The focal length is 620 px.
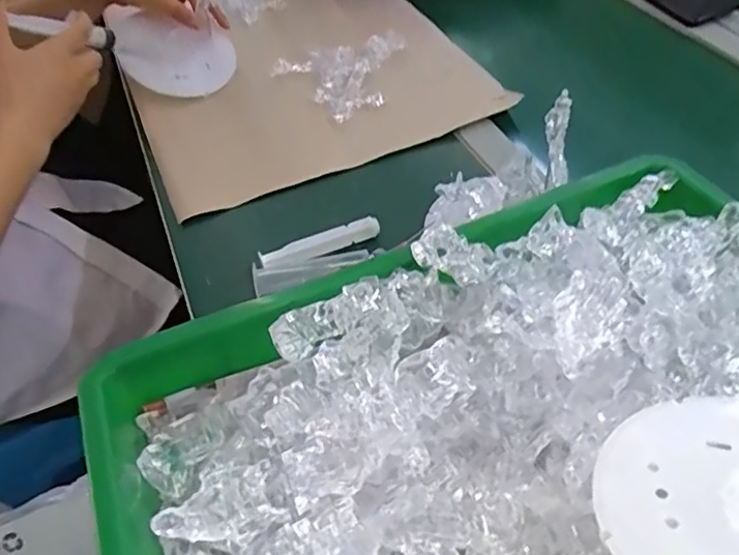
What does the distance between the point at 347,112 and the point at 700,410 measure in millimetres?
447

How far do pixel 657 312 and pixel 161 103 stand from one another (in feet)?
1.871

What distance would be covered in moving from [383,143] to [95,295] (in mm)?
330

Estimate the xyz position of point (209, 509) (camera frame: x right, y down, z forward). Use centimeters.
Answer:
(-7.7, 11.2, 29.8)

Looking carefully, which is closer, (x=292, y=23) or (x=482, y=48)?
(x=292, y=23)

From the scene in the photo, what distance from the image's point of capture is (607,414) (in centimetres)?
33.8

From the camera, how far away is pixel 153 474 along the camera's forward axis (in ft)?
1.105

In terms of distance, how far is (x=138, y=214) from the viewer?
797 millimetres

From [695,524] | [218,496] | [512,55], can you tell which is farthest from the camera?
[512,55]

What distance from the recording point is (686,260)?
1.189 ft

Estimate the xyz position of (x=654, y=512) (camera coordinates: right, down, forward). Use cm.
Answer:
(13.1, 10.8, 28.3)

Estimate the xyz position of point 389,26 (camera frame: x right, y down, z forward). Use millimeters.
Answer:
(24, -305, 748)

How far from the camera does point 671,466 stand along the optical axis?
11.78 inches

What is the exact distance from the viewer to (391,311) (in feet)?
1.195

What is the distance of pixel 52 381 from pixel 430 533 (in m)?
0.478

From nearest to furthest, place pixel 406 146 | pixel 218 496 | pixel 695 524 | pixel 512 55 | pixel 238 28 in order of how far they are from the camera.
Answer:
pixel 695 524
pixel 218 496
pixel 406 146
pixel 238 28
pixel 512 55

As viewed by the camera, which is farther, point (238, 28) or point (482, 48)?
point (482, 48)

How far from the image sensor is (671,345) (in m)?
0.347

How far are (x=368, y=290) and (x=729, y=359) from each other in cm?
20.3

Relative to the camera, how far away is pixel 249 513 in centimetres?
30.1

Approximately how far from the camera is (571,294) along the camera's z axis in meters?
0.339

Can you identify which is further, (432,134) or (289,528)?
(432,134)

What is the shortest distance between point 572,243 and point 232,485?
23.6cm
